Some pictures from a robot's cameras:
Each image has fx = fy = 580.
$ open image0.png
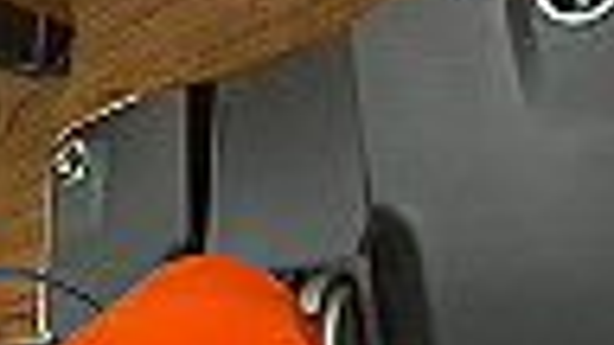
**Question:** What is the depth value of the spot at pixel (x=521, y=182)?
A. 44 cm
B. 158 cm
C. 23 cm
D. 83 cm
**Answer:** A.

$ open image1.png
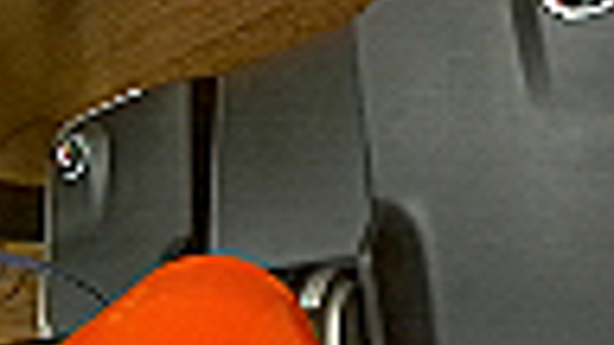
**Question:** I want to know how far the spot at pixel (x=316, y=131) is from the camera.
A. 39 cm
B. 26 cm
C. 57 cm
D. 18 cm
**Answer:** C.

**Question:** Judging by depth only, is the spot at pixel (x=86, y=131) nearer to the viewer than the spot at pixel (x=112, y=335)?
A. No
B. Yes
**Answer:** A.

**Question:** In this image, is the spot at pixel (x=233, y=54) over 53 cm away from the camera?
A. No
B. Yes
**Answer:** B.

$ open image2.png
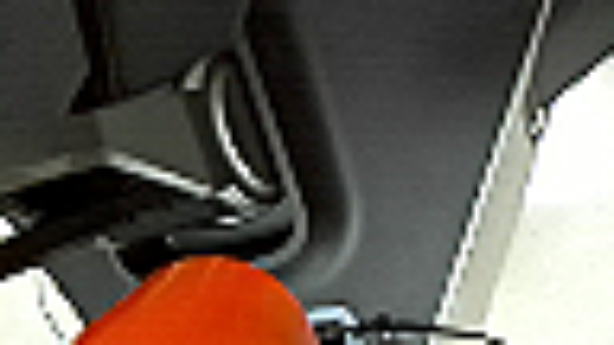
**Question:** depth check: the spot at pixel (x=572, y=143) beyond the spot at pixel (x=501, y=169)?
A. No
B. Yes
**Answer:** B.

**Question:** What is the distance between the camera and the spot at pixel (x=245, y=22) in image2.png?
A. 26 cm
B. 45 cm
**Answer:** B.

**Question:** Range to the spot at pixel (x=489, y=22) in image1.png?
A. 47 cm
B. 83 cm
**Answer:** A.

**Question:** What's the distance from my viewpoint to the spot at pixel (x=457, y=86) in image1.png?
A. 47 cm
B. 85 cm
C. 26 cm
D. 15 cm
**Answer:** A.

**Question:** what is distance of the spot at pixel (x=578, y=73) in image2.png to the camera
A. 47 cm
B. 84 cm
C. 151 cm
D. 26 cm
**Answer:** A.

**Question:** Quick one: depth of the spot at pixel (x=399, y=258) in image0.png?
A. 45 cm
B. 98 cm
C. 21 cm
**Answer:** A.

